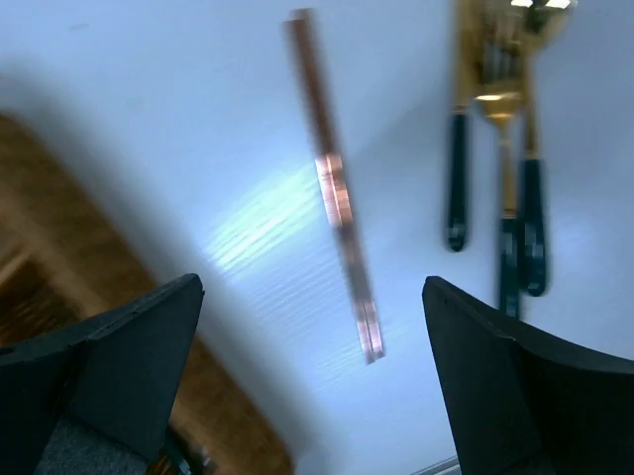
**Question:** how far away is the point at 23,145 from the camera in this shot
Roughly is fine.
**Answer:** Estimated at 260 mm.

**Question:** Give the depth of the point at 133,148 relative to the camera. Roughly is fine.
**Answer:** Its depth is about 271 mm.

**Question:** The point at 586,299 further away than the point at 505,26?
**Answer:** yes

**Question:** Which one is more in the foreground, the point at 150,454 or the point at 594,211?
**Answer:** The point at 150,454 is nearer.

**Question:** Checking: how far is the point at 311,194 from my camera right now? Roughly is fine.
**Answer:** The depth is 255 mm.

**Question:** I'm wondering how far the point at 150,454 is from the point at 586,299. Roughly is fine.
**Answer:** Looks like 251 mm.

